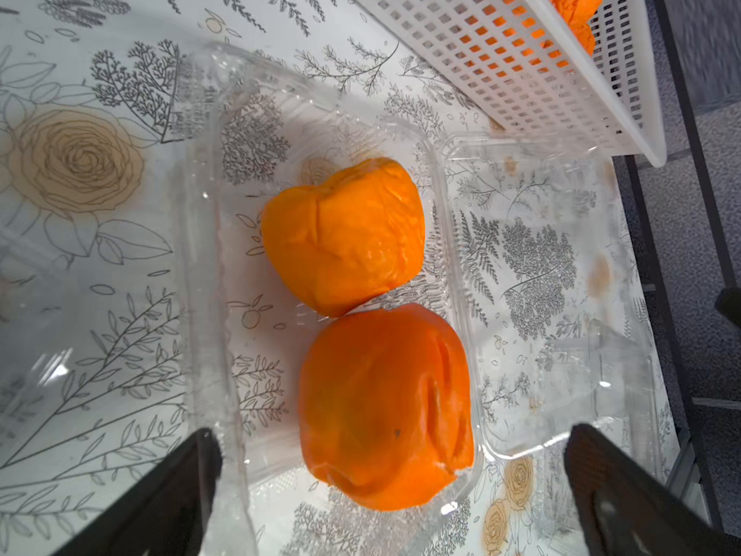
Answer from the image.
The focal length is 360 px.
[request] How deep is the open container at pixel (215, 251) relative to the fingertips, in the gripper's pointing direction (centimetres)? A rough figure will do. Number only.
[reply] 8
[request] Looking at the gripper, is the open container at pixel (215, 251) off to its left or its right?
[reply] left
